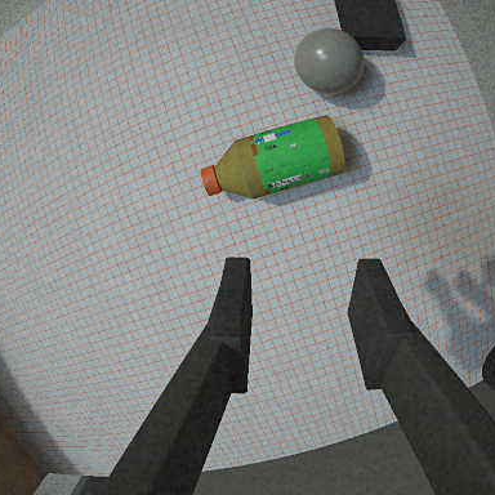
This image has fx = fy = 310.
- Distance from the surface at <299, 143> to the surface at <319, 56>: 3 inches
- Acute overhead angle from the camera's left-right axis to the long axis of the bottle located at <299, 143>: 18°
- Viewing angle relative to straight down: 10°
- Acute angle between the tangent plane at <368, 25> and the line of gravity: 90°
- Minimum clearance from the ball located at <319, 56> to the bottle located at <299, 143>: 1 inch
